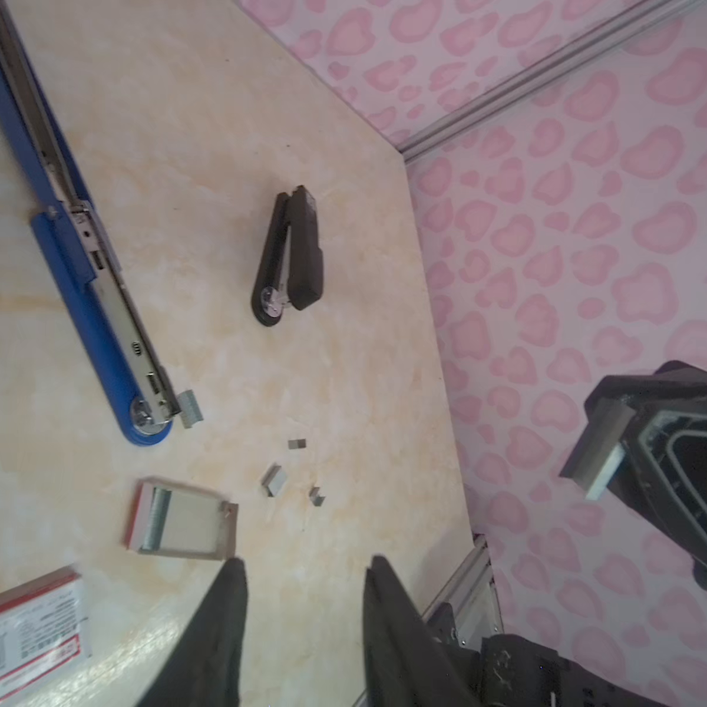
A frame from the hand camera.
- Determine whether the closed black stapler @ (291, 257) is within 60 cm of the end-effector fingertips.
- yes
